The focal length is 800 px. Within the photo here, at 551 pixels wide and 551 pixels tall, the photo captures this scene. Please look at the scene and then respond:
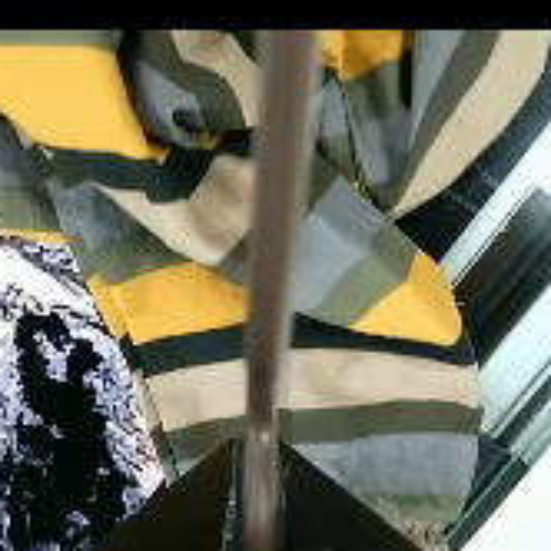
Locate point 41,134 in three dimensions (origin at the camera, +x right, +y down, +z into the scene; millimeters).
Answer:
(-64, -39, 217)

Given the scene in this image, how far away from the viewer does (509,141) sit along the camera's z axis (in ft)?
1.024

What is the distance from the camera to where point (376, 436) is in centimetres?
27.6

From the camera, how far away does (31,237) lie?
0.901 feet

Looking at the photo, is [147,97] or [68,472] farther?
[68,472]

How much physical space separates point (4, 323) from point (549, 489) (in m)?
0.229

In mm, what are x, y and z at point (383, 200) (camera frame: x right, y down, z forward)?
(36, -25, 269)

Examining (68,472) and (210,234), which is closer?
(210,234)

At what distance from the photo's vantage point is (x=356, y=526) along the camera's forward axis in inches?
4.46

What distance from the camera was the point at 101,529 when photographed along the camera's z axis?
0.315 meters

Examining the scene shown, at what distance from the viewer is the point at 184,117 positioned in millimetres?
229

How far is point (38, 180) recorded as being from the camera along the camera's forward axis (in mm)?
265

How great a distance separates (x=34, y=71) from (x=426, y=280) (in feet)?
0.435

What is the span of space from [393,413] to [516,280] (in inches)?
3.26

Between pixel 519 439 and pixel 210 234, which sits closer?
pixel 210 234

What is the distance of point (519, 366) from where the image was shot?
0.324 meters

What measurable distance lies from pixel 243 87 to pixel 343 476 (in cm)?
13.4

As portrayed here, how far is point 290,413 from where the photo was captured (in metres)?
0.274

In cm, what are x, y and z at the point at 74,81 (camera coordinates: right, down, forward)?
(-5.2, -5.0, 20.6)

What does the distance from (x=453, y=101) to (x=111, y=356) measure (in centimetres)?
15.5

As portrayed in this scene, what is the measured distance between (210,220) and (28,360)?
0.120 m
